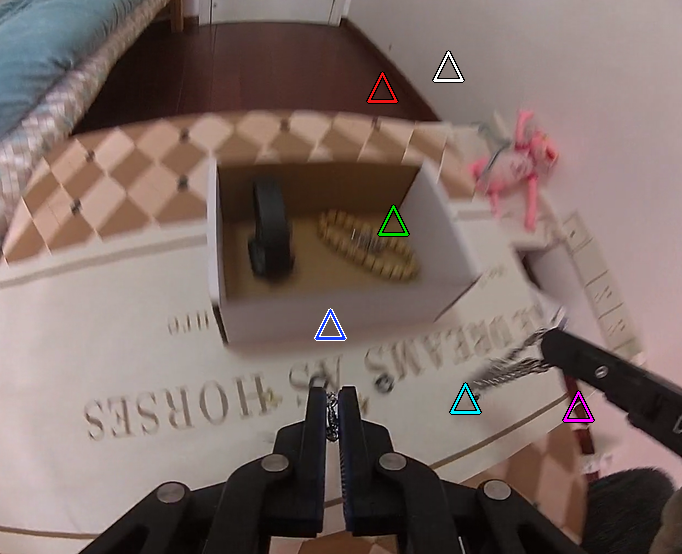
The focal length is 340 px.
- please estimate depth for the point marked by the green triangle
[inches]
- Around 13.1 inches.
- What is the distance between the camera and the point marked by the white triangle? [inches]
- Around 42.1 inches.
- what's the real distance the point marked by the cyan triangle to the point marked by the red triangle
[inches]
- Around 61.2 inches.
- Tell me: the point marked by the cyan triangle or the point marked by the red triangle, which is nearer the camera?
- The point marked by the cyan triangle.
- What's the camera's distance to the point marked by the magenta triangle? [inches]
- Around 28.0 inches.
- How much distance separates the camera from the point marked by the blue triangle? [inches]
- Around 9.5 inches.
